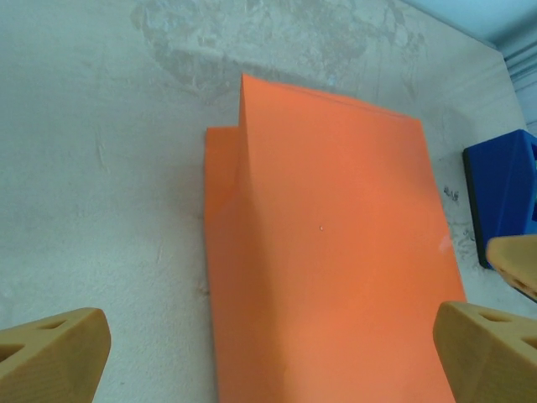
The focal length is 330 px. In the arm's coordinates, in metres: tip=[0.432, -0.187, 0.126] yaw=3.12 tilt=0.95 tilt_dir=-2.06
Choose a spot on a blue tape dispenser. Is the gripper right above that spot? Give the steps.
Blue tape dispenser: pixel (503, 189)
Where the gripper would land: (163, 319)
Gap right in the image ~ 0.353 m
Gap up in the image ~ 0.142 m
Image right, in the arm's axes = (cos(yaw), sin(yaw)) = (cos(3.12), sin(3.12)) = (-1.000, 0.022)
Image up, in the arm's axes = (-sin(yaw), cos(yaw)) = (-0.022, -1.000)
Move = gap right * image right + gap up * image up = 0.353 * (-1.000, 0.022) + 0.142 * (-0.022, -1.000) = (-0.356, -0.134) m
Goal = tip + move = (0.432, -0.187) + (-0.356, -0.134) = (0.076, -0.321) m
Distance to move = sqrt((-0.356)**2 + (-0.134)**2) = 0.380 m
Lined up (within 0.02 m)? 0.380 >= 0.02, so no
